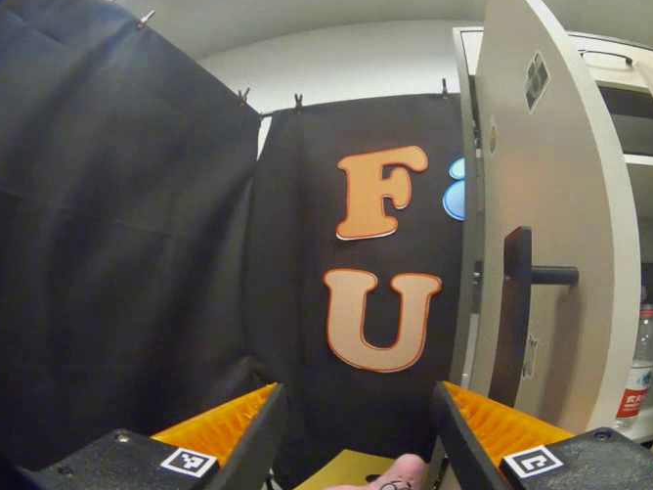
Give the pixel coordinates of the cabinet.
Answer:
(626, 119)

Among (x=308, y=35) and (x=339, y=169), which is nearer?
(x=339, y=169)

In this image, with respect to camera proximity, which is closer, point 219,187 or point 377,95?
point 219,187

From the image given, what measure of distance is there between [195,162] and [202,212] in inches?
6.20

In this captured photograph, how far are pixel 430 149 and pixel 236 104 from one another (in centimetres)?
68.2

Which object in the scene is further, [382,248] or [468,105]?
[382,248]

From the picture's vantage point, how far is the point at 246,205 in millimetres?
973

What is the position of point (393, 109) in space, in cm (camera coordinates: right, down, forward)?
(21.3, -51.5, 93.3)

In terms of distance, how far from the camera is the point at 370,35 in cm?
115.1

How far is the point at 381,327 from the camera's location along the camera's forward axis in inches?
31.11

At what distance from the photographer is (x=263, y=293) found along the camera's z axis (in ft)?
2.986

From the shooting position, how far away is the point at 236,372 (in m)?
0.813

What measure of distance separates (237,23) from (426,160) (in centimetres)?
160.6

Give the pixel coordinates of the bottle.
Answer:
[637,364]

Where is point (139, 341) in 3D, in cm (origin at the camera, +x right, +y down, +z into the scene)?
(-41.4, 23.8, 56.3)

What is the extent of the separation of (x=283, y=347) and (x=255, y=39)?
1.918 m

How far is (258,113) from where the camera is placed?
1088 millimetres

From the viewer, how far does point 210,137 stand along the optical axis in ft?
2.748

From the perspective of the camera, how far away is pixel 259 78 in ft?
4.348
